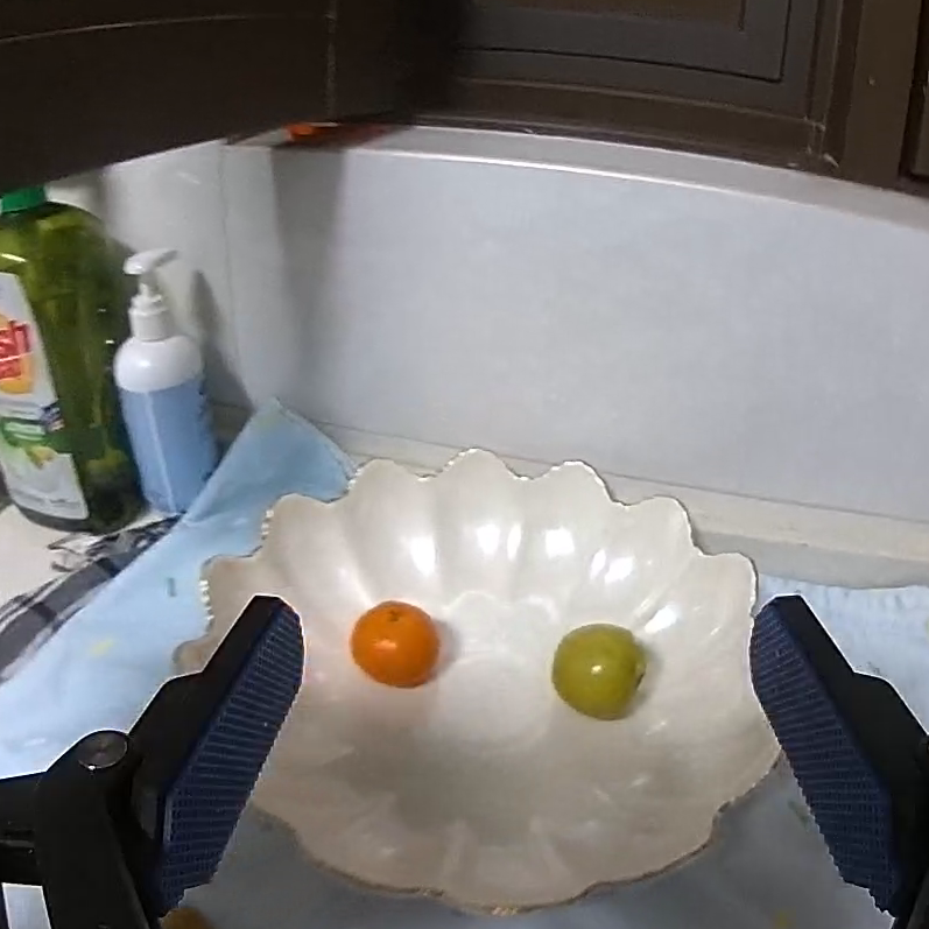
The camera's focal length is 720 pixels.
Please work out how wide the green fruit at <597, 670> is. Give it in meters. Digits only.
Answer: 0.045
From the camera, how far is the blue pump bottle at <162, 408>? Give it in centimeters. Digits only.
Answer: 41.2
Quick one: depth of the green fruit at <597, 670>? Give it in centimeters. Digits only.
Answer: 32.3
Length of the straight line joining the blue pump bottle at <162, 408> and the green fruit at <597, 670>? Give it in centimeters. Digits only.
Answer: 30.3
